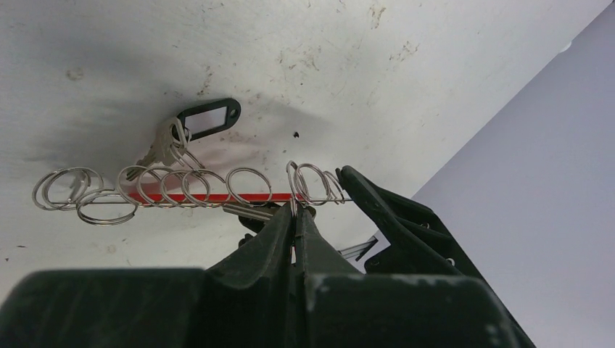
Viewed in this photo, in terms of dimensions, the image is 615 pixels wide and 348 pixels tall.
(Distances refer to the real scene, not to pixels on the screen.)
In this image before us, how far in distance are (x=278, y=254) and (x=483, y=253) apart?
2.585 ft

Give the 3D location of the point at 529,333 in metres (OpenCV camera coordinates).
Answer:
(0.488, 0.340, 0.675)

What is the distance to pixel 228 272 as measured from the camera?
7.2 cm

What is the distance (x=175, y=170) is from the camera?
0.210 meters

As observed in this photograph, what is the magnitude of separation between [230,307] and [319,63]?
203mm

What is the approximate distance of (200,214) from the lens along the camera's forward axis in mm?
269

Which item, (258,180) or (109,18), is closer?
(109,18)

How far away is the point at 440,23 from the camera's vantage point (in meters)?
0.279

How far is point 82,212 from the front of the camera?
193mm

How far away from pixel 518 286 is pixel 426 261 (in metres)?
0.698

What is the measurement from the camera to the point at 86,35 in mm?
125

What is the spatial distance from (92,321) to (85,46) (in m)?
0.138

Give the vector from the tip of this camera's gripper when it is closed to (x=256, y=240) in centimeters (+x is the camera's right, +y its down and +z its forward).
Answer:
(-1.1, 0.3, -4.9)

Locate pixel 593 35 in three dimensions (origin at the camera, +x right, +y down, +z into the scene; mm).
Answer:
(604, -299, 652)

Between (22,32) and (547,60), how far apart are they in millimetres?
790

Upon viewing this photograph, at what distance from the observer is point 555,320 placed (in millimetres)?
653

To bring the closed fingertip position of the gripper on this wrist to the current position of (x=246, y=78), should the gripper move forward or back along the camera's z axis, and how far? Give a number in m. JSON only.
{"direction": "forward", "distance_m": 0.041}

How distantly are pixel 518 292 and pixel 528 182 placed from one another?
0.247 meters

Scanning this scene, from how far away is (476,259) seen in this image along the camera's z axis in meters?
0.741

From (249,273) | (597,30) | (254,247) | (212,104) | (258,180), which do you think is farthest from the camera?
(597,30)

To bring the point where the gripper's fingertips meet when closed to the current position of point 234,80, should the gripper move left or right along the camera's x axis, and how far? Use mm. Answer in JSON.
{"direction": "left", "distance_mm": 37}

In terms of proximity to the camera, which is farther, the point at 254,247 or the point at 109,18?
the point at 109,18

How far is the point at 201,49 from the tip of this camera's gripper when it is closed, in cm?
9.6

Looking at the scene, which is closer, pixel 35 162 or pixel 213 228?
pixel 35 162

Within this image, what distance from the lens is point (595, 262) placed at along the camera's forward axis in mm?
625

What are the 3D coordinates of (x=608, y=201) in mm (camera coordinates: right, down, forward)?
(605, 47, 621)

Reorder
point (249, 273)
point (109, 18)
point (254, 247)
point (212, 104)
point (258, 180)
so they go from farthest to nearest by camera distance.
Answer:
point (258, 180) → point (212, 104) → point (109, 18) → point (254, 247) → point (249, 273)
